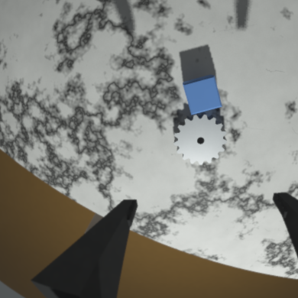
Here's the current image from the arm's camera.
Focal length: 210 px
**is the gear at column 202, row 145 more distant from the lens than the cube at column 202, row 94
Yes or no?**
yes

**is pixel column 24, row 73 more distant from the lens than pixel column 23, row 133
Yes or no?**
no

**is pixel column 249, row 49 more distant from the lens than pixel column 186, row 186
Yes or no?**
no

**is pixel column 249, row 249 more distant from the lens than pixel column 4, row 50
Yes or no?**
yes

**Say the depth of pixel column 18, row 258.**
200.6 cm

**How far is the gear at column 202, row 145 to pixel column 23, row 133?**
22.9 cm

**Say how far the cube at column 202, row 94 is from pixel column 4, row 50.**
25.6 cm

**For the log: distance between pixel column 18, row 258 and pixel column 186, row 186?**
282.1 cm

